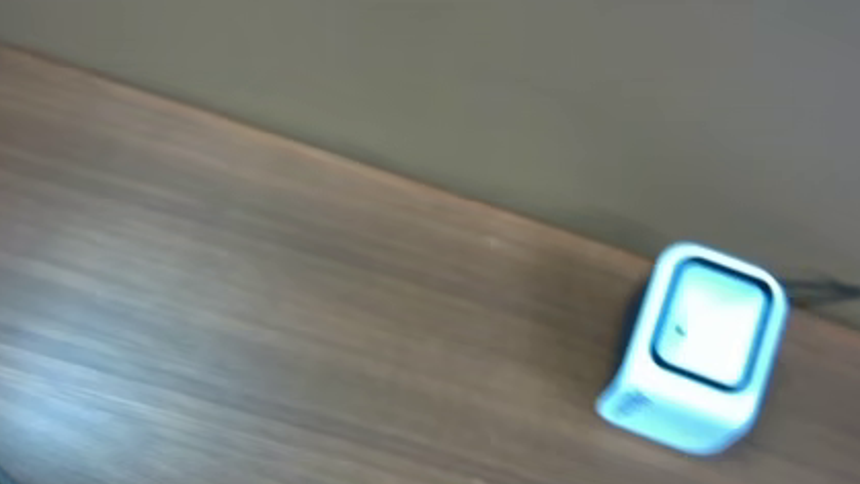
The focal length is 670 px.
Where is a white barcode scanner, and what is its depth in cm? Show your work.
Location: (684, 390)
Edge pixels: (662, 442), (739, 261)
Apparent span = √((739 − 662)² + (442 − 261)²) = 197 px
Real span ≈ 13.8 cm
Depth = focal length × real span / apparent span = 670 × 13.8 / 197 = 46.9 cm
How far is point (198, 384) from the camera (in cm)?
48.2
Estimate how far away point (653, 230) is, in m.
0.544
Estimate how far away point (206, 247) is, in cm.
53.5
